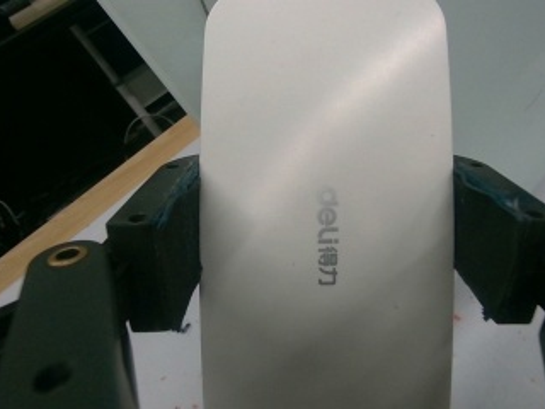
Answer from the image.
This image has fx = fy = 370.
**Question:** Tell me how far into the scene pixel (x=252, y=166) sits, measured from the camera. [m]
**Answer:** 0.084m

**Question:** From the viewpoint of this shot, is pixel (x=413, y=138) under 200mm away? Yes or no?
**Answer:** yes

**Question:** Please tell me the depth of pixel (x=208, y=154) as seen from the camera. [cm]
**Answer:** 8.7cm

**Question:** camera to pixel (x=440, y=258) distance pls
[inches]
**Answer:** 3.2in

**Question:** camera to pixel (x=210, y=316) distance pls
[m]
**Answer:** 0.087m

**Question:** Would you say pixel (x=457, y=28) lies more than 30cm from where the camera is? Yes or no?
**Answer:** no

